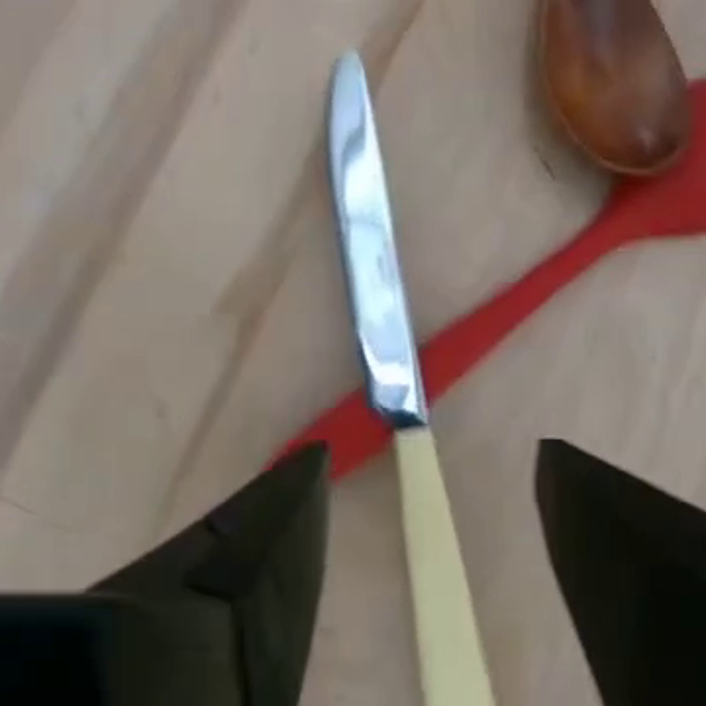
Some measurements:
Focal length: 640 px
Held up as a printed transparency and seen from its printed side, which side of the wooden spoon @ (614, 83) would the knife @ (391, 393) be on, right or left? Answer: left
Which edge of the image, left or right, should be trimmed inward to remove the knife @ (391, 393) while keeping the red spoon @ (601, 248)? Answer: left
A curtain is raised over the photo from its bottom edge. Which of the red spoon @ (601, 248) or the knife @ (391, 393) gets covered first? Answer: the knife
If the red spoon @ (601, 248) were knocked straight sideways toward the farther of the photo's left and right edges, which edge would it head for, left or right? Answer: left
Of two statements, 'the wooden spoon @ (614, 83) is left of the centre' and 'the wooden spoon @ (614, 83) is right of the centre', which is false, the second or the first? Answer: the first
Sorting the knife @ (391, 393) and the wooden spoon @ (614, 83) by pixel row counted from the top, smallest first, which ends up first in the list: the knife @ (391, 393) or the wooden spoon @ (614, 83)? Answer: the wooden spoon
